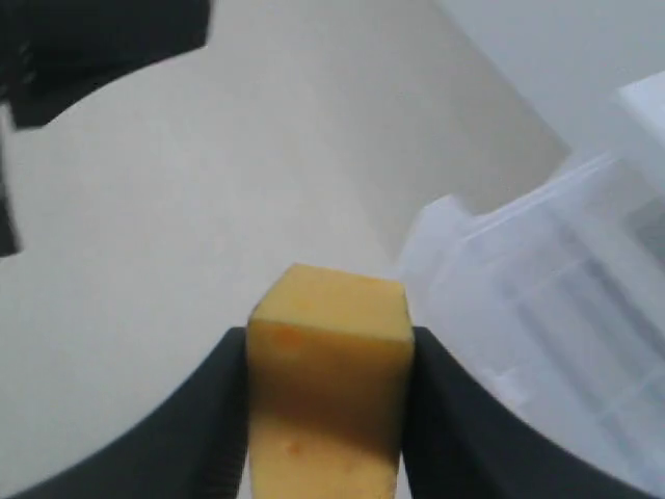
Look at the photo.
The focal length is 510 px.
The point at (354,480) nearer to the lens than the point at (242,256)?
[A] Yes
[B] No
A
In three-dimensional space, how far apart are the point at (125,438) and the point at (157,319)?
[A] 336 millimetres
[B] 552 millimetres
A
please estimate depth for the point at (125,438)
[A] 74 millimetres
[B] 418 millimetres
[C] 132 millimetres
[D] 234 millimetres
A
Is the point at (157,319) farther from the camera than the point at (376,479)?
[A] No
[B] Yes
B
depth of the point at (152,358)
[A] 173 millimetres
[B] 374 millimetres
B
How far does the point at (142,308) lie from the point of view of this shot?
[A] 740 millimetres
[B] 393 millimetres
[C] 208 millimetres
B
